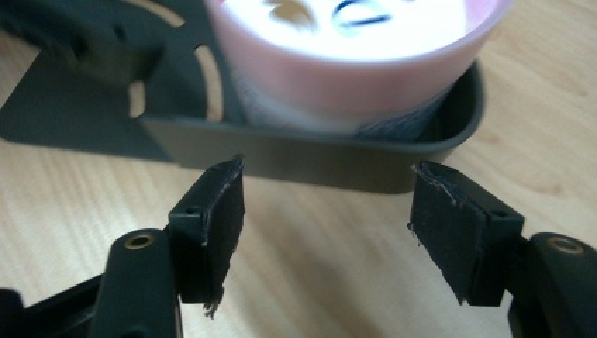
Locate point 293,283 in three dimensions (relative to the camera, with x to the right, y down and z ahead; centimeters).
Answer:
(-0.2, 4.6, 12.2)

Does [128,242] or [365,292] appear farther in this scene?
[365,292]

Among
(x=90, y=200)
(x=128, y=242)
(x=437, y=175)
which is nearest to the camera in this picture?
(x=128, y=242)

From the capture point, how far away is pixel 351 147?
4.14 inches

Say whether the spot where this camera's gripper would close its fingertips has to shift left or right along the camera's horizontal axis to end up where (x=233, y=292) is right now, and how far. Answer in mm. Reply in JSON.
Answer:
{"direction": "left", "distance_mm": 34}

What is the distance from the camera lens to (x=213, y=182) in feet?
0.27

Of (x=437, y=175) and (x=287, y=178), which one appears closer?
(x=437, y=175)

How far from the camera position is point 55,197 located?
138 mm

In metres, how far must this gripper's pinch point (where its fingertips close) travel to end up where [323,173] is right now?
0.01

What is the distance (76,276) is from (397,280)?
0.13m

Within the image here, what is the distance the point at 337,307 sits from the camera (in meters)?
0.12

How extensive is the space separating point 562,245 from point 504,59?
5.67 inches

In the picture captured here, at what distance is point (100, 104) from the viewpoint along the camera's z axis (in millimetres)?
158

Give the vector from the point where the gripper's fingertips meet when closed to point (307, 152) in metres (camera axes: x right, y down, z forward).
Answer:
(-0.005, -0.012, 0.001)

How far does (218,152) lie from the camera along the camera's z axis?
10.9cm

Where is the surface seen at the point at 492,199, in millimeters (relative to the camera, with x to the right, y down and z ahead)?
(45, 7, 71)

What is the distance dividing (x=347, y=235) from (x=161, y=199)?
0.08 m

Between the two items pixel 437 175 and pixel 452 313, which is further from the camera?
pixel 452 313

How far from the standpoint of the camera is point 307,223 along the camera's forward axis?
5.19 inches

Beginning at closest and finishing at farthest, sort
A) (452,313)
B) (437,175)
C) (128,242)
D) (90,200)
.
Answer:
(128,242) → (437,175) → (452,313) → (90,200)

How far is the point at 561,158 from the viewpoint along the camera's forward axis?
14.3 cm

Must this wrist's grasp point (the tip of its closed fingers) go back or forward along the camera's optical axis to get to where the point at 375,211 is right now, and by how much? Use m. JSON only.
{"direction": "forward", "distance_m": 0.021}

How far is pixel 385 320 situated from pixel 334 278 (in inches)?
0.94

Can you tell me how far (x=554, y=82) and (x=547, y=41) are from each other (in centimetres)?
3.0

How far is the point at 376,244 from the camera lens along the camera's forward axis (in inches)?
5.02

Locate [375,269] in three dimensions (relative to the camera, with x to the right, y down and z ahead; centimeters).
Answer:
(3.1, 4.1, 12.3)
